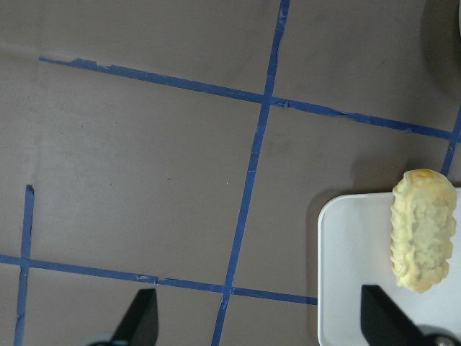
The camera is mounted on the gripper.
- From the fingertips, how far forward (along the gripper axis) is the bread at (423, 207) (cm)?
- 20.7 cm
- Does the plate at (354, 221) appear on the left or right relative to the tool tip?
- right
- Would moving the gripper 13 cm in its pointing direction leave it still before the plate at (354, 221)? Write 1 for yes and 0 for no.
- 1
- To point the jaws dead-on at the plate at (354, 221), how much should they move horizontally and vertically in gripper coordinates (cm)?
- right by 13.8 cm / down by 3.0 cm
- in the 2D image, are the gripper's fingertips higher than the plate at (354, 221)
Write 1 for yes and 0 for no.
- 0
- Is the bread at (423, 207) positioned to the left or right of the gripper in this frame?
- right
